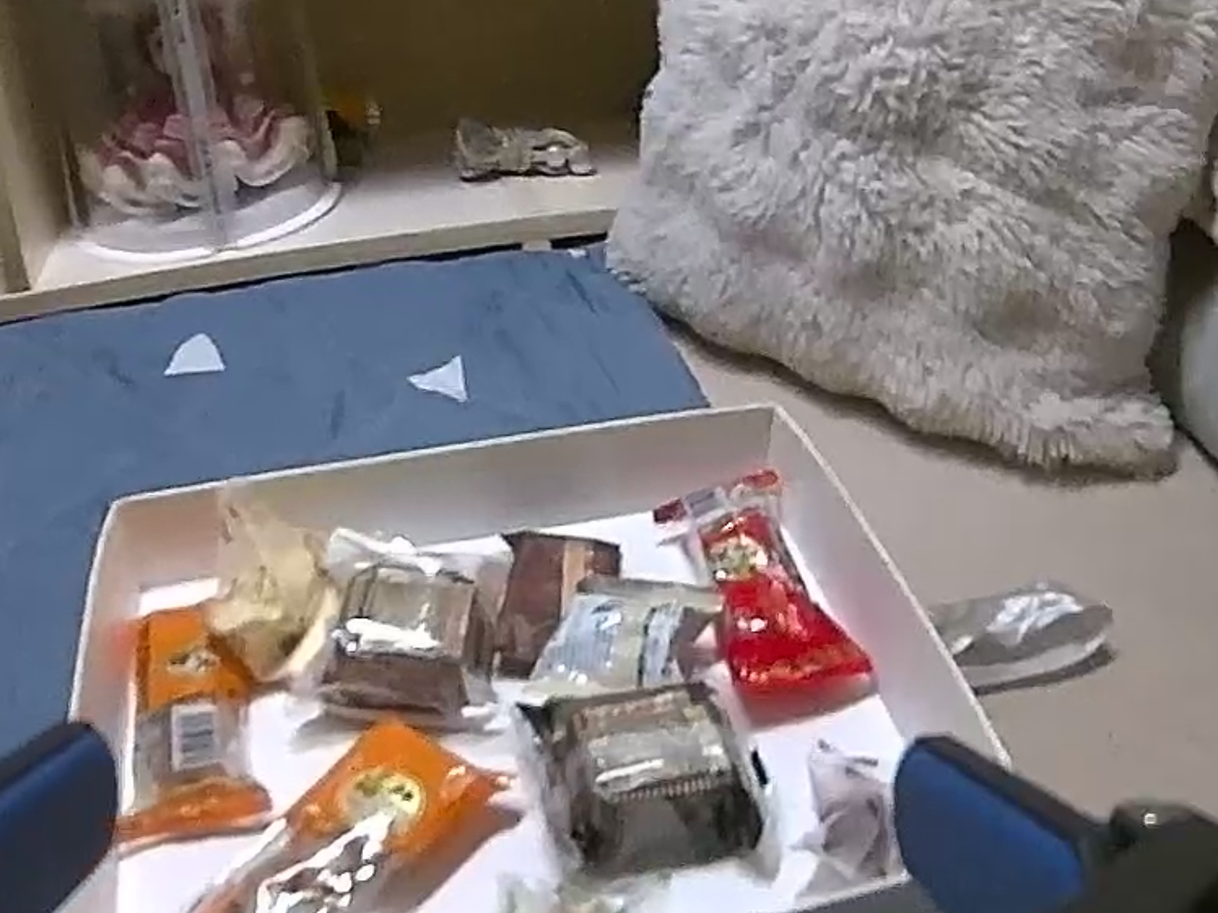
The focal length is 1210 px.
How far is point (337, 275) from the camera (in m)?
0.768
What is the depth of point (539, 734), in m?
0.436
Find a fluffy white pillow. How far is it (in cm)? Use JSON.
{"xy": [934, 75], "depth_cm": 56.3}
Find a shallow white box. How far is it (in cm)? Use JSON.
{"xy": [168, 518], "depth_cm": 53.9}
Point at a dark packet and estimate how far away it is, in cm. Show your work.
Location: (648, 767)
Edge pixels: (538, 794), (754, 761)
Size in pixels = sqrt((754 - 538)**2 + (794 - 761)**2) = 219 px
True size ~ 7.7 cm
Distance = focal length * true size / size in pixels = 1210 * 7.7 / 219 = 42.5 cm
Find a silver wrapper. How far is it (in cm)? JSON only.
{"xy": [1026, 627], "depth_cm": 50.4}
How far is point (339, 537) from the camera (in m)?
0.519
